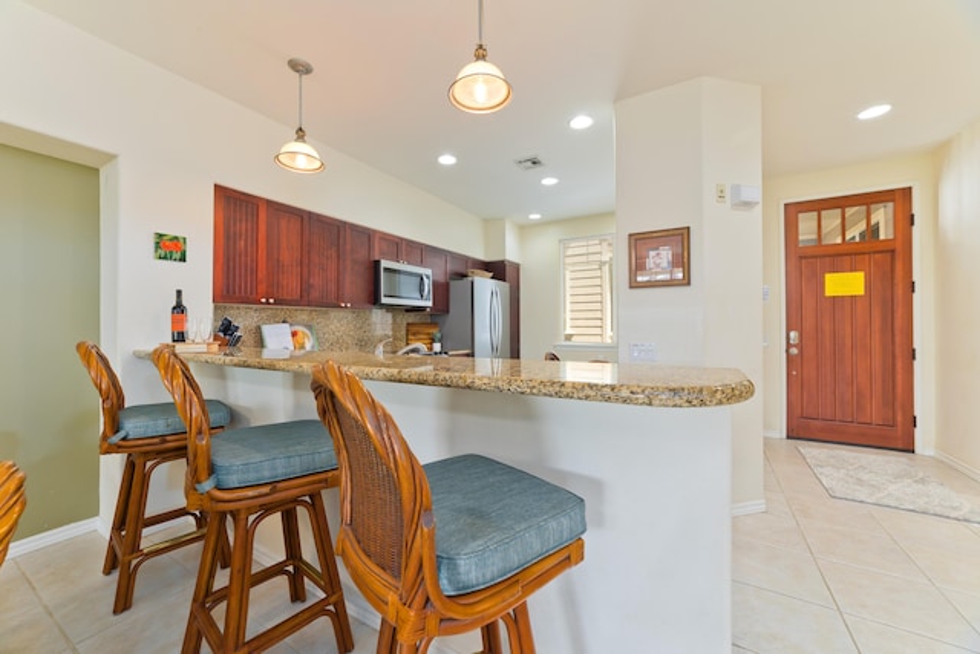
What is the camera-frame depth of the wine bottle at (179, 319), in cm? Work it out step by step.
Edges: (178, 288), (178, 343)
Real size across the view ≈ 31.8 cm
Apparent size = 343 - 288 = 55 px
Focal length ≈ 400 px
Depth = focal length · real size / apparent size = 400 · 31.8 / 55 = 231.3 cm
